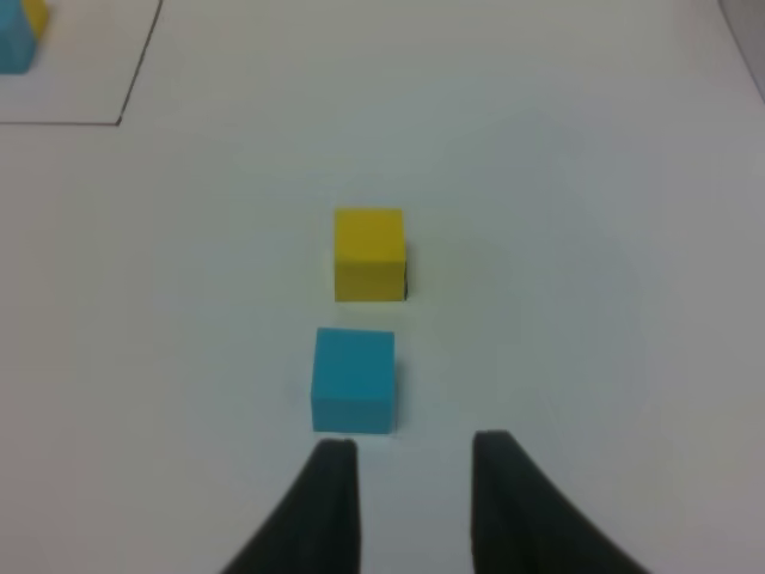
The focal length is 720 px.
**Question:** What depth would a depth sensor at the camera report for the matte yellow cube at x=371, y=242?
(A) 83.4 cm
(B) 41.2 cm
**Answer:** (B)

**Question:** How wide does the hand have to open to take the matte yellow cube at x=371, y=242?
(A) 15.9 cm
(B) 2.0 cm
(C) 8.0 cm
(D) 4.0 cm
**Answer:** (D)

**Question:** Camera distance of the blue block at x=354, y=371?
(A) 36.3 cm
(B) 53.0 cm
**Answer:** (A)

